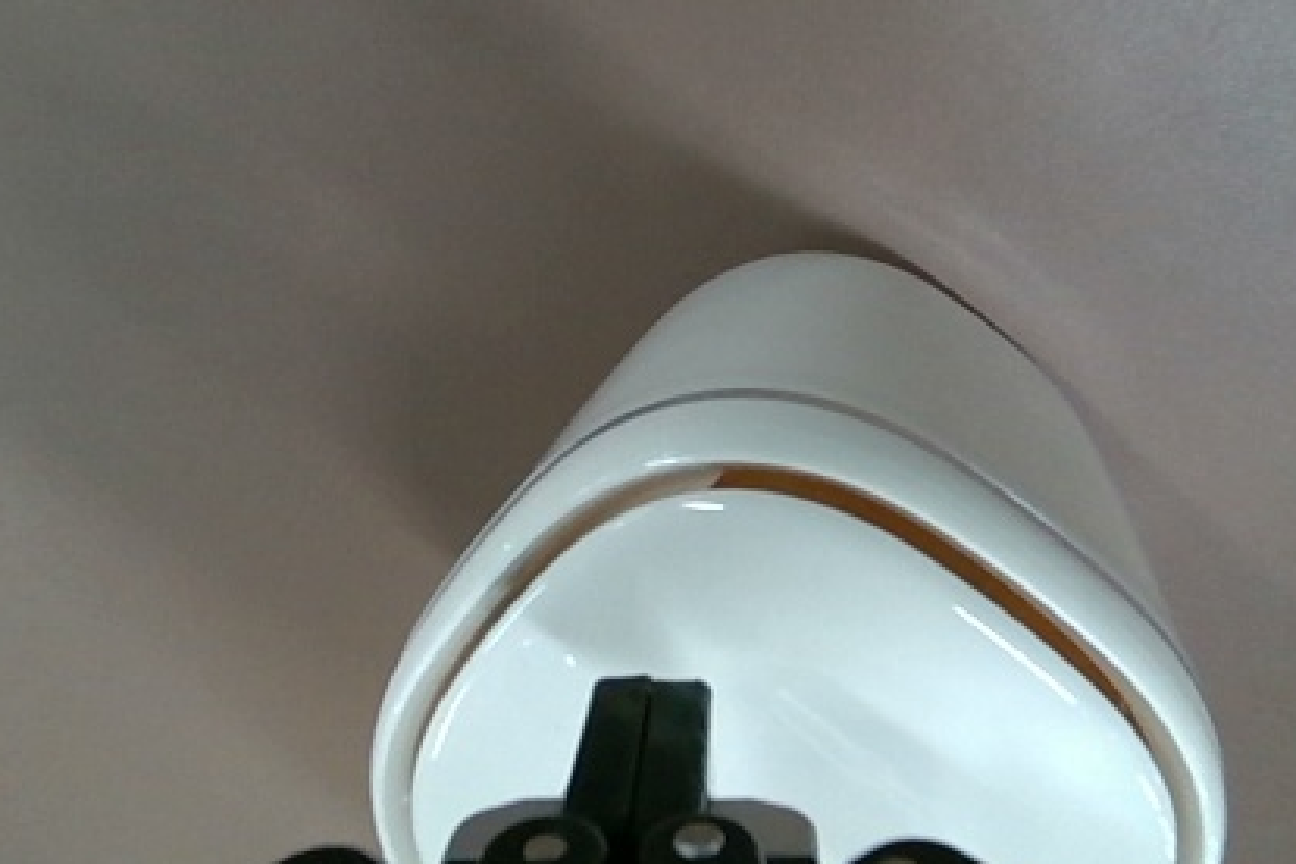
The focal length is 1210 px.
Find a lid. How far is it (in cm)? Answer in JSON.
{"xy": [806, 690], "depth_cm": 18.4}
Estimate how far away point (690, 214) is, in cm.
30.5
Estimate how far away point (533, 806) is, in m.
0.13
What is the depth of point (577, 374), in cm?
32.2
